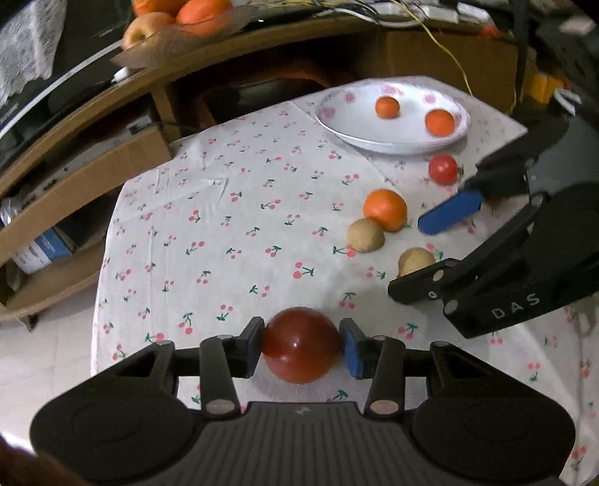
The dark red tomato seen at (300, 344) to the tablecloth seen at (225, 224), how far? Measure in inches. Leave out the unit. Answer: 6.0
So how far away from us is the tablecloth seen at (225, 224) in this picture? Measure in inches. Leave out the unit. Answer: 9.6
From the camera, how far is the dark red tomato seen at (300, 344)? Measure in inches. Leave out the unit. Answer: 5.0
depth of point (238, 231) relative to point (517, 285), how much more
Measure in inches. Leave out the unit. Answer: 6.3
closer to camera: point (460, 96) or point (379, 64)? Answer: point (460, 96)
